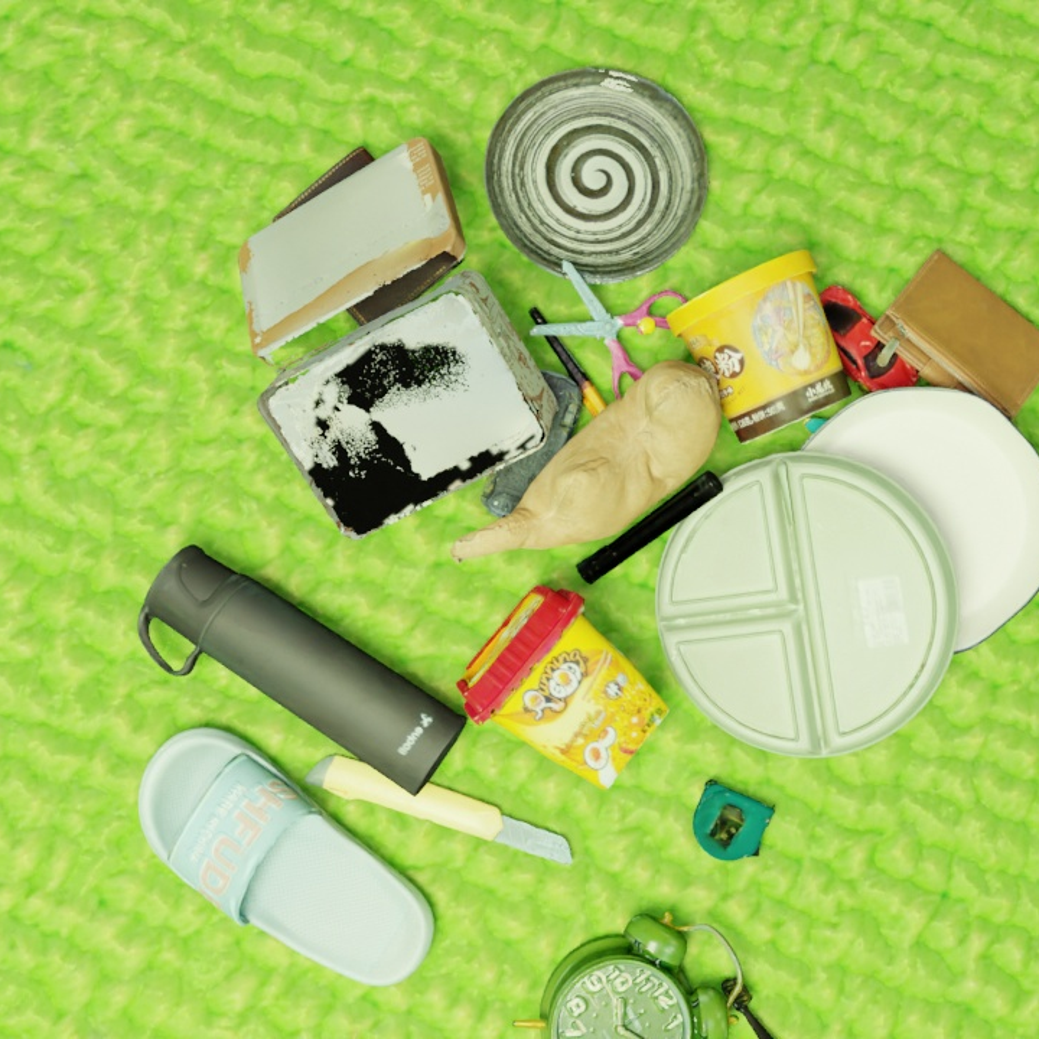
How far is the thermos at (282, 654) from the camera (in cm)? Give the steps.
Opposite edges: (149, 589), (442, 759)
True span across the line of sight ≈ 24.8 cm
Span in pixels = sqrt((442 - 149)^2 + (759 - 589)^2) = 339 px
Focal length ≈ 1320 px
Depth = focal length * true span / span in pixels = 1320 * 24.8 / 339 = 96.6 cm
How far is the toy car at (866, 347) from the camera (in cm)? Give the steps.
Opposite edges: (823, 289), (906, 386)
True span across the line of sight ≈ 10.1 cm
Span in pixels = sqrt((906 - 823)^2 + (386 - 289)^2) = 128 px
Depth = focal length * true span / span in pixels = 1320 * 10.1 / 128 = 104.2 cm
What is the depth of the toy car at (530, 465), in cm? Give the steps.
Opposite edges: (568, 377), (500, 517)
True span across the line of sight ≈ 12.0 cm
Span in pixels = sqrt((568 - 500)^2 + (517 - 377)^2) = 156 px
Depth = focal length * true span / span in pixels = 1320 * 12.0 / 156 = 101.5 cm
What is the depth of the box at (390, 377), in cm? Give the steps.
Opposite edges: (304, 193), (451, 492)
True span across the line of sight ≈ 24.2 cm
Span in pixels = sqrt((451 - 304)^2 + (492 - 193)^2) = 333 px
Depth = focal length * true span / span in pixels = 1320 * 24.2 / 333 = 95.9 cm
